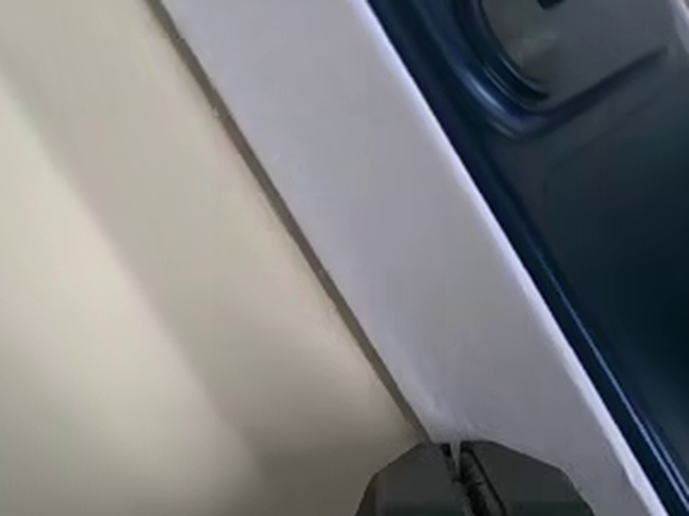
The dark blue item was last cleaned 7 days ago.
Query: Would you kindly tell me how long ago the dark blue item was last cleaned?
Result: 7 days ago
Query: Do you think the spot at column 321, row 230 or the spot at column 461, row 505 is closer to the camera?
Result: the spot at column 461, row 505
Query: closest to cam between the spot at column 656, row 51 and the spot at column 538, row 126?
Result: the spot at column 538, row 126
Query: From the camera, how far is the spot at column 425, row 485? No need to be exact.
Result: 79 mm
Query: Estimate depth: the spot at column 528, row 54. No need to be exact.
Result: 105 mm
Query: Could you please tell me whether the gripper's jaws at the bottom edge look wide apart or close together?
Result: The gripper's jaws look close together, with only a narrow gap between them.
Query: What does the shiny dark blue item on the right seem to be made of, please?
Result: It seems to be made of smooth, glossy plastic or painted metal.
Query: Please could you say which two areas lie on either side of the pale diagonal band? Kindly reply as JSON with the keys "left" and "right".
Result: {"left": "plain cream surface", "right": "dark blue item"}
